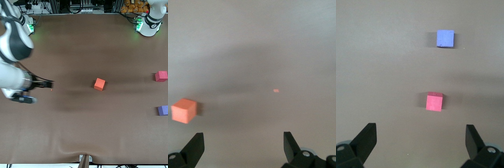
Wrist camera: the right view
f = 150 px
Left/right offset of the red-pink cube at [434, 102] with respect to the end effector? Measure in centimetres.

That's 2.4 centimetres right.

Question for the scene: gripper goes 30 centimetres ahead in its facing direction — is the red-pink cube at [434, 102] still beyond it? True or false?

true

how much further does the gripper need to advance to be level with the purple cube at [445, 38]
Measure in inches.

Roughly 15.9 inches.

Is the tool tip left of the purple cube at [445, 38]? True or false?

true

